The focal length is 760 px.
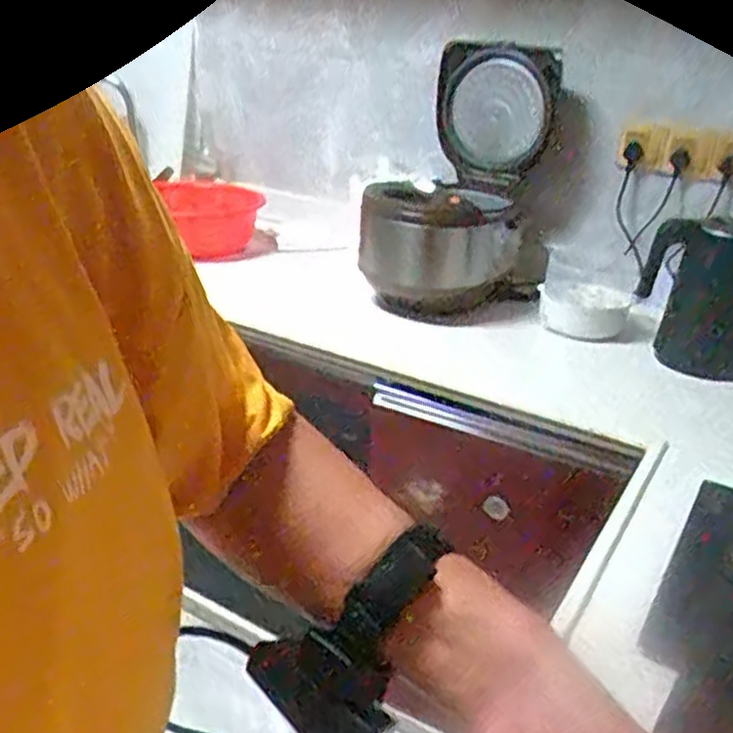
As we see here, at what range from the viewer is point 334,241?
1.796 meters

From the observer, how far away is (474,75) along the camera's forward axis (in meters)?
1.551

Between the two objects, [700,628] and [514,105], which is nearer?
[700,628]

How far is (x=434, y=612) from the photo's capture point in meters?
0.336

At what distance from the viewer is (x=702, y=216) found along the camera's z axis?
1351 mm

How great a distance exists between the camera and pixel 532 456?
1.171 meters

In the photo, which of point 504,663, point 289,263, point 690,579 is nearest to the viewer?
point 504,663

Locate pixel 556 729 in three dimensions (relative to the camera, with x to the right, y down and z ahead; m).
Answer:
(0.073, 0.139, 0.289)

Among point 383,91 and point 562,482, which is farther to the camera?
point 383,91

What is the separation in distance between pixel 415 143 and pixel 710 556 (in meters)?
1.008

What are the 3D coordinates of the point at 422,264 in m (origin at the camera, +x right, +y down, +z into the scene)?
(0.096, -0.174, 1.295)

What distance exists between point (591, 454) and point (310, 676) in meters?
0.809

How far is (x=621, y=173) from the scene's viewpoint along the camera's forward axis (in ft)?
4.899

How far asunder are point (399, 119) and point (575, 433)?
83.9 centimetres

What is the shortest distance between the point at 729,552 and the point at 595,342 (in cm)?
52.6

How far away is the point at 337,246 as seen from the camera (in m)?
1.777

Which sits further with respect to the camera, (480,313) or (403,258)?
(480,313)

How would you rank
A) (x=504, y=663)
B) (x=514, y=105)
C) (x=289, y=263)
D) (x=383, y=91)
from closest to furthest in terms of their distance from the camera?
(x=504, y=663) → (x=514, y=105) → (x=383, y=91) → (x=289, y=263)

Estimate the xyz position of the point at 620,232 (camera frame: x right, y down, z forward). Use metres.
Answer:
(0.494, -0.262, 1.476)

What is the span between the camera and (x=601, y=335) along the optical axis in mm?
1398

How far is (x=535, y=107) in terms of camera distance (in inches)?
56.54

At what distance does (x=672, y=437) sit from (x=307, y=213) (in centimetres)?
100.7

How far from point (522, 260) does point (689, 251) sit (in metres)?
0.324
